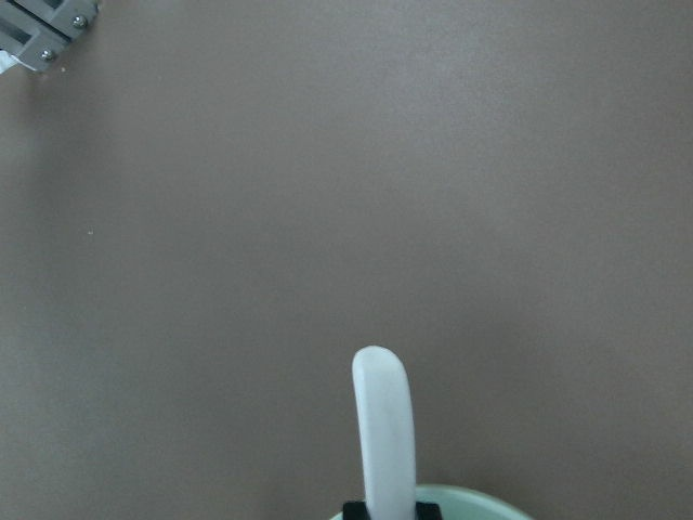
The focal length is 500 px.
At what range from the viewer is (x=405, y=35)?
28.1 centimetres

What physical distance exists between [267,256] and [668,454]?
0.22m

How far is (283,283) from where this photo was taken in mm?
284

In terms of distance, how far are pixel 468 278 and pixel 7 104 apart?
0.36 meters

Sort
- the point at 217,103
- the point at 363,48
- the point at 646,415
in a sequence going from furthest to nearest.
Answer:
the point at 217,103 → the point at 363,48 → the point at 646,415

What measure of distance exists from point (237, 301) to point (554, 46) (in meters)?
0.22

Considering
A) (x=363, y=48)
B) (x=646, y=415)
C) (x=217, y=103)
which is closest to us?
(x=646, y=415)

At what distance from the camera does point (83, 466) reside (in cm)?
30.8

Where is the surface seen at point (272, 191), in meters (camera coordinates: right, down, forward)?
(-0.044, -0.039, 0.294)

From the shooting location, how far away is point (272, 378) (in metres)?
0.28

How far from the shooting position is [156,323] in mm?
306

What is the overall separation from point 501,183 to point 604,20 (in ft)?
0.31

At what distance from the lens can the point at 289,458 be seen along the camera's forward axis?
26.8cm

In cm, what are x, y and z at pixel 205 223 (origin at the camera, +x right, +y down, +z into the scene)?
(-8.7, -2.1, 30.5)

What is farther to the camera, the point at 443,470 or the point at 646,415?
the point at 443,470

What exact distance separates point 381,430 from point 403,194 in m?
0.15

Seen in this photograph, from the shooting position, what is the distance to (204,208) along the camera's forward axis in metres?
0.31

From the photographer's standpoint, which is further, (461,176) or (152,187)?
(152,187)

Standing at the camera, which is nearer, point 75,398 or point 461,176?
point 461,176

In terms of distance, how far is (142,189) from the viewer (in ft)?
1.06

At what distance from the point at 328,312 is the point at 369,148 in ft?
0.31

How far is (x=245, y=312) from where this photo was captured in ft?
0.95

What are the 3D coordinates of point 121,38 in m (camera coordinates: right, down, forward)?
(-0.156, -0.152, 0.346)
